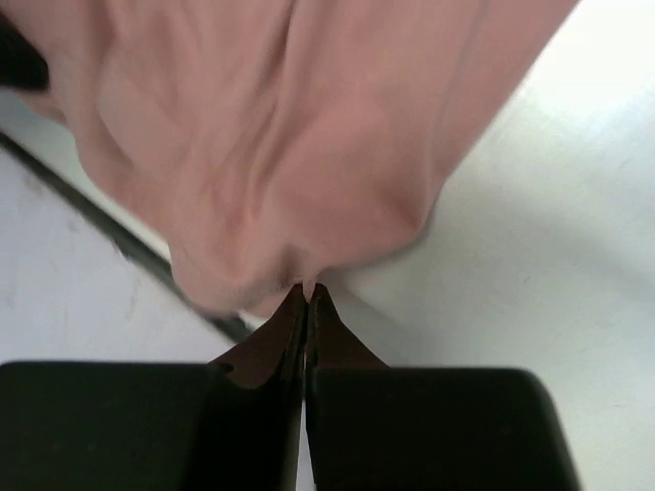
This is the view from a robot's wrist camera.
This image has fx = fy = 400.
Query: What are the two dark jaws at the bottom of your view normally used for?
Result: Gripping and picking things up
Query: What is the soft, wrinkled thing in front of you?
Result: It is a piece of pinkish cloth.
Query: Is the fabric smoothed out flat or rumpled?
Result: The fabric is rumpled, with loose folds and creases.
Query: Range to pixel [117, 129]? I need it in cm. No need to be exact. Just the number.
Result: 16
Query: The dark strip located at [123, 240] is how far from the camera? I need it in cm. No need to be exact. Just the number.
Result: 19
